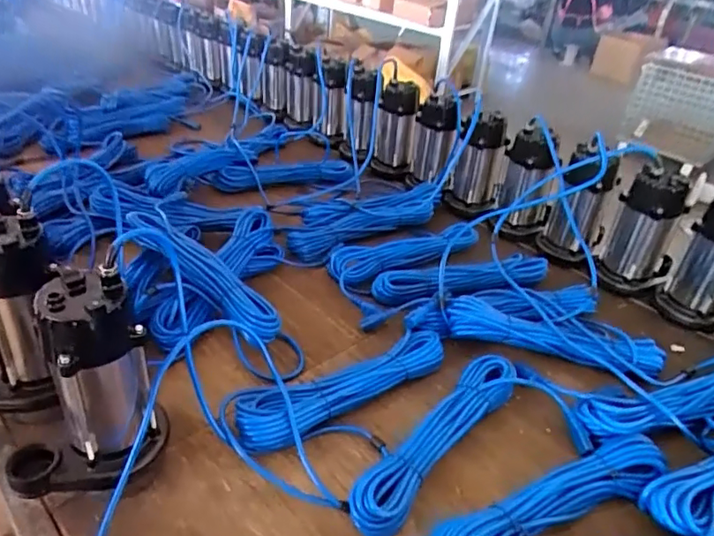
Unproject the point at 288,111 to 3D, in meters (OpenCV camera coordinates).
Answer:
(-0.220, -0.498, 1.738)

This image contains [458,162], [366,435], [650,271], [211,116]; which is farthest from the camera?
[211,116]

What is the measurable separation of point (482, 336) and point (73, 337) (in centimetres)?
62.6

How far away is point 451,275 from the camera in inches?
40.53

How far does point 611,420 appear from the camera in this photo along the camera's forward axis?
0.782m

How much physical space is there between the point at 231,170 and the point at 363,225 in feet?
1.215

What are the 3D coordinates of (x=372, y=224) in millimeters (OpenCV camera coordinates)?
(34, -95, 1201)

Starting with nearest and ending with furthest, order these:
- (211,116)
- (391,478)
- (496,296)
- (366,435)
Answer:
(391,478)
(366,435)
(496,296)
(211,116)

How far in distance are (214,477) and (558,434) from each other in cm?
48.3

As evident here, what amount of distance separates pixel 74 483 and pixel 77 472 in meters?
0.012

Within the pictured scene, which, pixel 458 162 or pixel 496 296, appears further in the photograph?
pixel 458 162

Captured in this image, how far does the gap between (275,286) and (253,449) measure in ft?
1.301

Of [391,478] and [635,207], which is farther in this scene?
[635,207]

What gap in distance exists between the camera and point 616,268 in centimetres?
112.1

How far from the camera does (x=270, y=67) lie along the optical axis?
1.701 meters

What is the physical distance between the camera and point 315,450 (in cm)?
72.7

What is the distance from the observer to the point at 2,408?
670 millimetres

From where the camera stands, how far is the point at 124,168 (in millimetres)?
1334

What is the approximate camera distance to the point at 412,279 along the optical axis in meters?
1.020

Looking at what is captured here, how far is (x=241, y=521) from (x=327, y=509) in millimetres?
102

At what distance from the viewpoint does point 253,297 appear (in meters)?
0.866

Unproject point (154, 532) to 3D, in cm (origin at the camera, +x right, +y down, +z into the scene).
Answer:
(-23.4, 30.6, 62.2)

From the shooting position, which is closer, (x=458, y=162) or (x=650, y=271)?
(x=650, y=271)
